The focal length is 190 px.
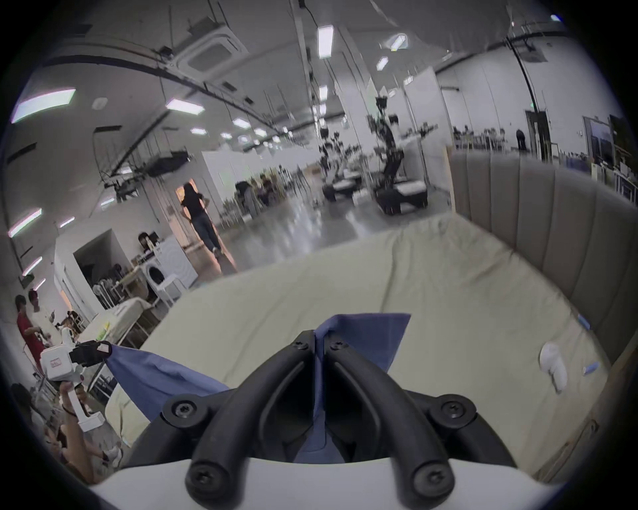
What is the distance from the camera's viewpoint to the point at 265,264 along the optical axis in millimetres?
2426

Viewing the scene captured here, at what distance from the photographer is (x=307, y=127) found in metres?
6.217

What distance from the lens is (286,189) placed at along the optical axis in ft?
22.445

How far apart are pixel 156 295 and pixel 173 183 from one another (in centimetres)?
593.5

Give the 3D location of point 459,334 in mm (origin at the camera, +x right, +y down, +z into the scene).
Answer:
(359, 203, 370)

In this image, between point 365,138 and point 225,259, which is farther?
point 365,138

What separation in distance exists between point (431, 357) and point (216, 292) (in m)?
1.132

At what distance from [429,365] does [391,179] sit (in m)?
2.411

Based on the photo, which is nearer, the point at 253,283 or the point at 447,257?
the point at 447,257

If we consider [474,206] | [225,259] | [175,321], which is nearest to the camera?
[474,206]

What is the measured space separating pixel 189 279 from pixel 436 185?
435.5cm

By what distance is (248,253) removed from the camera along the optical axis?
10.022ft

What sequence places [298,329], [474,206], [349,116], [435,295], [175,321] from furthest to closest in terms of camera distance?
[349,116]
[175,321]
[474,206]
[298,329]
[435,295]

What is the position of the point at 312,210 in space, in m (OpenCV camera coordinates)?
(-0.145, -0.997, 4.070)

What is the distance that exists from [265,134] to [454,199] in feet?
24.919

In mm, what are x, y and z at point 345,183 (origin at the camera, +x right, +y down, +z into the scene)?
(556, -1508, 3755)

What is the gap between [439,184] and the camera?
2.490m

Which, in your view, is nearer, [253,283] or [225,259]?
[253,283]

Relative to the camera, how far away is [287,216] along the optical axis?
4359 millimetres

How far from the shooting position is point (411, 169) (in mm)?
3310

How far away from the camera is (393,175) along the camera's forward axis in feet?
7.339

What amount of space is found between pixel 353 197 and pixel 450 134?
6.389ft

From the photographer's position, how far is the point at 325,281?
796mm
